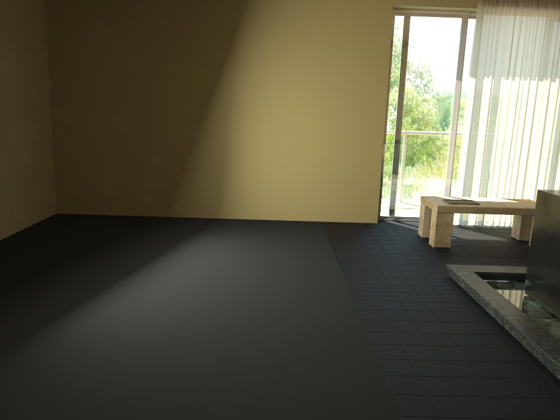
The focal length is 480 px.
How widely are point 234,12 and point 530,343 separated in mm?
4066

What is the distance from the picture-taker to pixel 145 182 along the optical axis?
532cm

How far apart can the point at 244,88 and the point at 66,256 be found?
8.07 ft

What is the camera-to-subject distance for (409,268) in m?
3.88

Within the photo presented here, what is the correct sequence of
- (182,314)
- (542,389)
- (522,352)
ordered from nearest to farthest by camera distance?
(542,389) < (522,352) < (182,314)

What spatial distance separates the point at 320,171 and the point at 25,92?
305 cm

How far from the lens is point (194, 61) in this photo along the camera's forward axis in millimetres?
5088

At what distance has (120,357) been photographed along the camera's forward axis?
7.76 ft

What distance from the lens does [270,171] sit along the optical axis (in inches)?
209

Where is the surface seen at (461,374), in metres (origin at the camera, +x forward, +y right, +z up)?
(2.31, 0.86, -0.82)

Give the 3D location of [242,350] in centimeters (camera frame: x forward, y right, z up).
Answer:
(248, -19, -75)

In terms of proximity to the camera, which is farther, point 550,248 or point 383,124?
point 383,124

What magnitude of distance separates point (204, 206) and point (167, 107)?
1.14 metres

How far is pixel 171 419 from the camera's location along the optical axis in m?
1.91

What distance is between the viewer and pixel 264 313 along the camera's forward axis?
2.93 m

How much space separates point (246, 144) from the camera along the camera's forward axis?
526 centimetres

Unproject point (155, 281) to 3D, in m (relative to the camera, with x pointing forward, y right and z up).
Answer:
(3.40, -0.87, -0.56)

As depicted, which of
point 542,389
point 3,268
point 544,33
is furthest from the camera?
point 544,33

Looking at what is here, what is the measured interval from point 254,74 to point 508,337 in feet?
11.7

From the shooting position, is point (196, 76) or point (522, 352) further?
point (196, 76)

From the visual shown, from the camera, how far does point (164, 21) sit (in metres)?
5.01

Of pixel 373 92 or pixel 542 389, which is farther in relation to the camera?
pixel 373 92

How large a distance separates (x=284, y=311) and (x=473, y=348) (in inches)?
42.6
